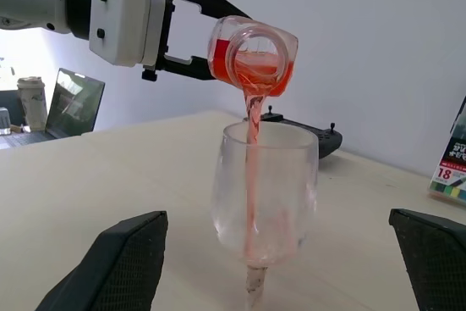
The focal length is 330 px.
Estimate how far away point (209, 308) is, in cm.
29.0
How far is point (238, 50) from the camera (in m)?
0.205
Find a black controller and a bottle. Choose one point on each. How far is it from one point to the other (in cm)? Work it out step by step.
Black controller: at (330, 139), depth ~ 58.3 cm
Bottle: at (251, 58), depth ~ 20.5 cm
Difference across the image ~ 14.3 cm
Depth difference = 58.3 - 20.5 = 37.8 cm
Total distance = sqrt(difference across the image**2 + depth difference**2) = sqrt(14.3**2 + 37.8**2) = 40.4 cm
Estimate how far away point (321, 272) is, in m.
0.341
